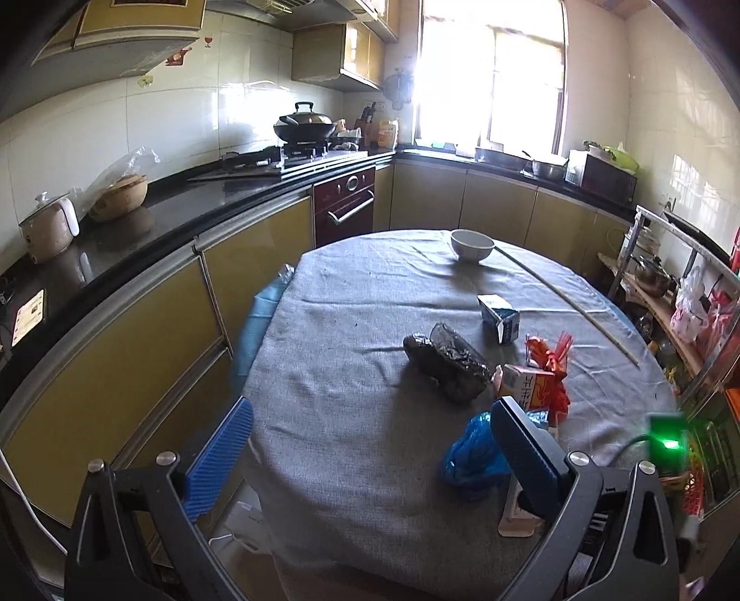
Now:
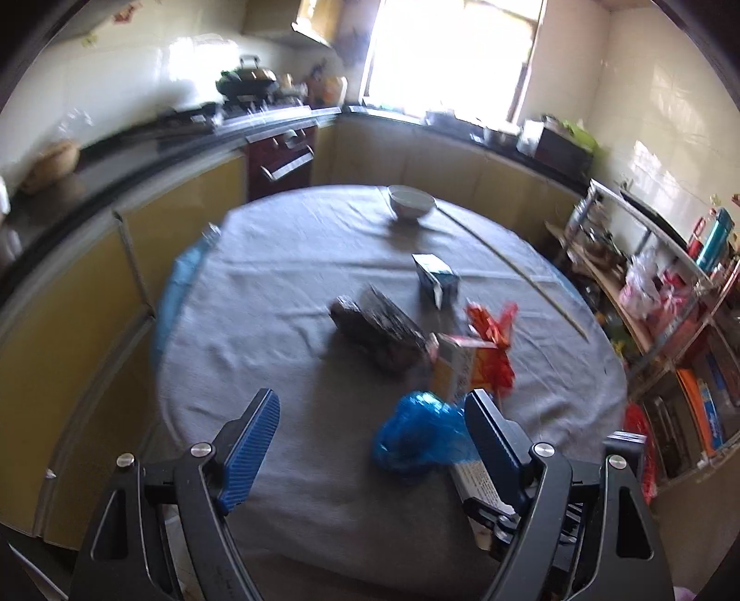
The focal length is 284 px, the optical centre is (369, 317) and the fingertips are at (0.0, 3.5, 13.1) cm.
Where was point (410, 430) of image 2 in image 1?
[477, 446]
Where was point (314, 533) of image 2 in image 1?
[381, 542]
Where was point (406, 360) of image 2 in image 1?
[473, 390]
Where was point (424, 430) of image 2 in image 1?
[489, 446]
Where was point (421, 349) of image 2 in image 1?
[487, 379]
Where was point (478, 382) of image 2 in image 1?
[536, 407]
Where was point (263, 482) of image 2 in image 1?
[339, 495]
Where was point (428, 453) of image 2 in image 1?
[492, 467]
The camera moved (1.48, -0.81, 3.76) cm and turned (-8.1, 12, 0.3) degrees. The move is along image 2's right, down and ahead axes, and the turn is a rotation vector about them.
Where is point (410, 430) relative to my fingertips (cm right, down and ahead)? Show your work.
In image 1: (477, 446)
Lens distortion: too large to triangulate
Depth ≈ 19.9 cm
Right of the camera ≈ 3.1 cm
Down from the camera ≈ 8.4 cm
From the fingertips = (right, down, depth) − fingertips = (3.1, 8.4, 19.9) − (0.0, 3.5, 13.1) = (3.1, 4.9, 6.8) cm
Would closing now pinch that exact spot? no
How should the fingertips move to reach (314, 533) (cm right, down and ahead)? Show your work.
In image 1: (381, 542)
Lens distortion: large, but it has little effect on this depth
Corrected for the turn = (381, 542) rotated by (8.1, -12, -0.3) degrees = (324, 485)
Disparity in y = 485 − 533 = -48 px
Pixels from centre = 485 − 317 = 168 px
Depth = (focal length × move down − pixels from centre × move ahead) ÷ disparity = (284 × (-0.81) − 168 × 3.76) ÷ (-48) = (-230.04 − 631.68) ÷ (-48) = -861.72 ÷ (-48) = 18.0 cm
Right of the camera ≈ -4.5 cm
Down from the camera ≈ 17.6 cm
From the fingertips = (right, down, depth) − fingertips = (-4.5, 17.6, 18.0) − (0.0, 3.5, 13.1) = (-4.5, 14.1, 4.9) cm
Would closing now pinch that exact spot? no
